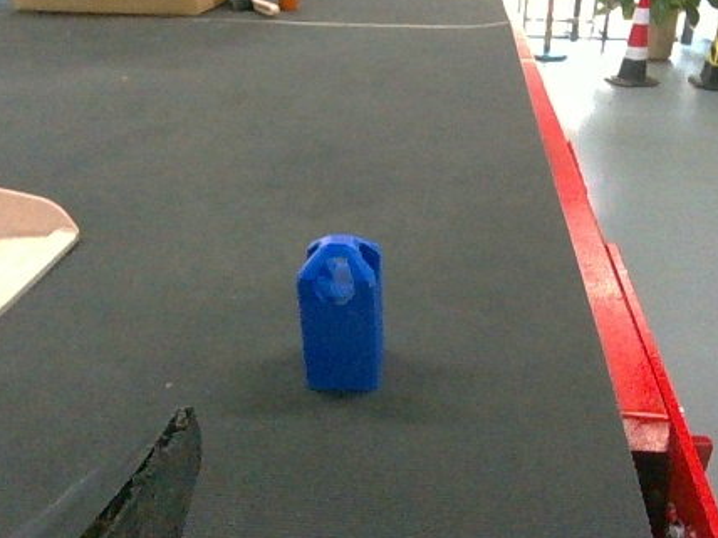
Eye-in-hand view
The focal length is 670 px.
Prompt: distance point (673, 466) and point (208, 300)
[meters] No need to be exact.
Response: roughly 0.35 meters

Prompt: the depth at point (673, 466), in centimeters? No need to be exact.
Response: roughly 38 centimeters

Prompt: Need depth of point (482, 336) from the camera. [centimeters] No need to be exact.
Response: roughly 47 centimeters

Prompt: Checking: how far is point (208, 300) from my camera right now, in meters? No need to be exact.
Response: roughly 0.53 meters

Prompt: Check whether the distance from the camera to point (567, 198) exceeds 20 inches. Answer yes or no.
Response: yes

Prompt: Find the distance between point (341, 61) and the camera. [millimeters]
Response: roughly 1193 millimeters

